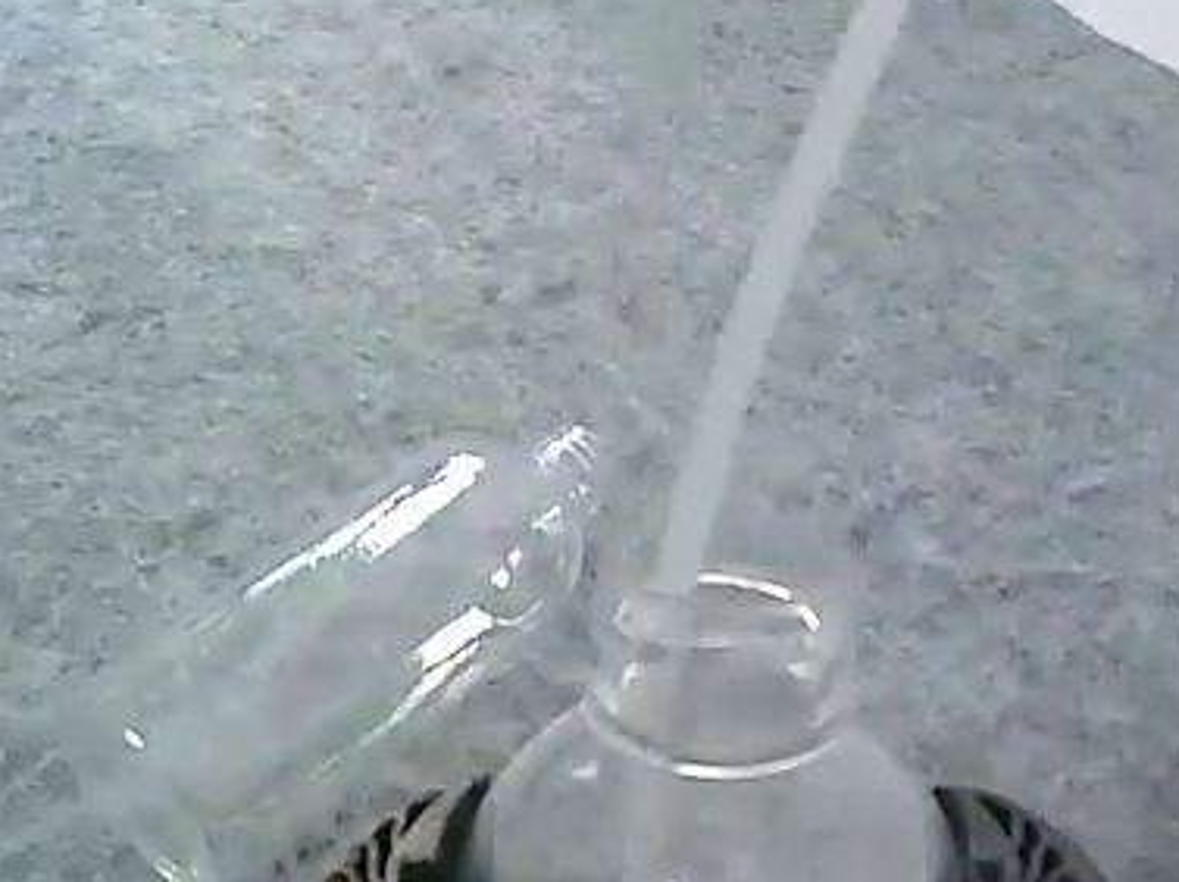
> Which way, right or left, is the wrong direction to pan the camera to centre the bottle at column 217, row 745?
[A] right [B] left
[A] right
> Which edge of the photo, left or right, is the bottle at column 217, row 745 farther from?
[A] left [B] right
[B] right
